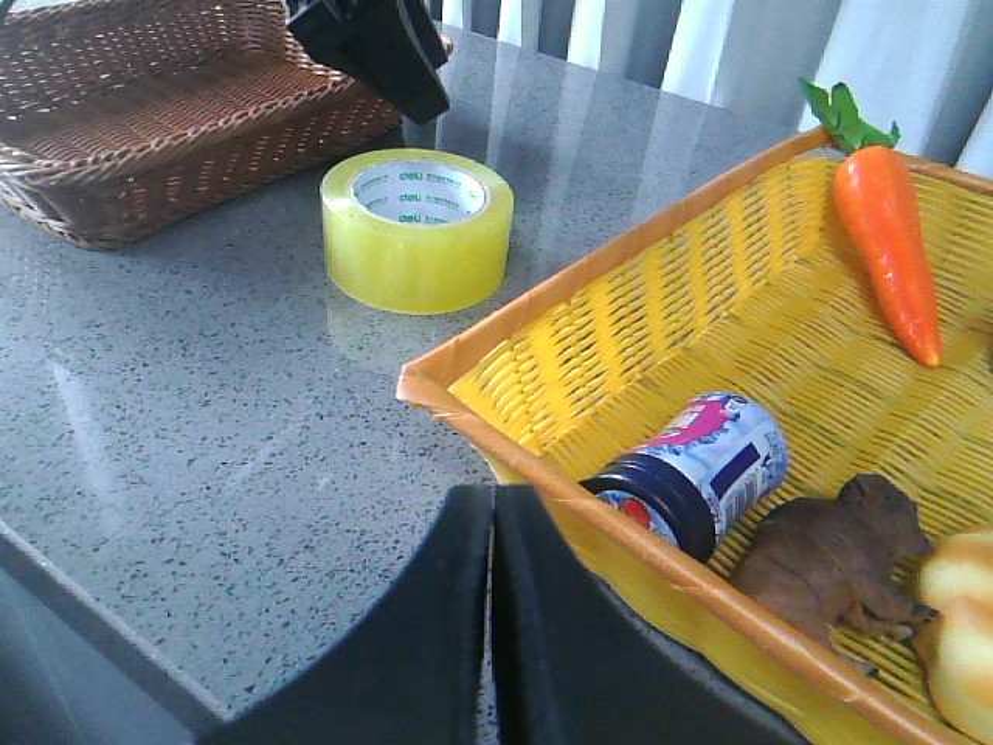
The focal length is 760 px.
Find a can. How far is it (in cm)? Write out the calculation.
Pixel: (698, 467)
Opposite edges: (660, 434), (743, 514)
Size in the image = sqrt((743 - 660)^2 + (514 - 434)^2) = 115 px
Physical size: about 4.1 cm
Distance from the camera = focal length * physical size / size in the image = 760 * 4.1 / 115 = 27.1 cm
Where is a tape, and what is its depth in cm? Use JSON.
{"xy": [416, 232], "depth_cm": 41.0}
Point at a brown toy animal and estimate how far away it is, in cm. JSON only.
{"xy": [838, 550], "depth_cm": 27.6}
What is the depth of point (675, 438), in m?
0.290
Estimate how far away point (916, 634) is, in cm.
27.5
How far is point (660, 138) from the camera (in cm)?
66.1
